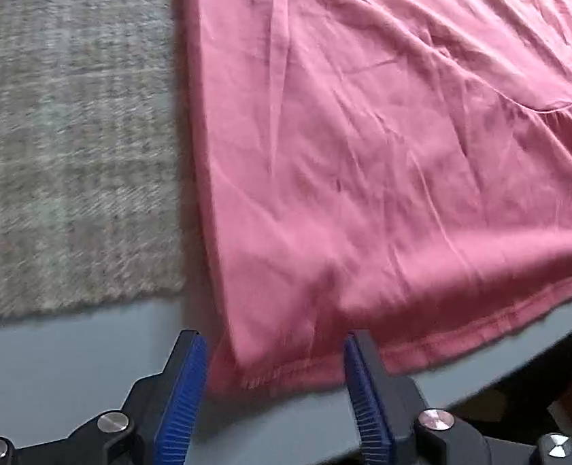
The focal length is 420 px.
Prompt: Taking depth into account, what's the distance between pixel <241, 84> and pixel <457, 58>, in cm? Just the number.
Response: 12.7

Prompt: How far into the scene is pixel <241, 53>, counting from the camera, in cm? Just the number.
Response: 15.4

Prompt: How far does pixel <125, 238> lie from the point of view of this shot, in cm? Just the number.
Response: 12.6

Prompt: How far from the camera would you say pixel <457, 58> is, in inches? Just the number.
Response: 7.8

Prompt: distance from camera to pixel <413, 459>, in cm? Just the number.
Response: 7.0

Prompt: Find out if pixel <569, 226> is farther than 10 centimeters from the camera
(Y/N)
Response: Y

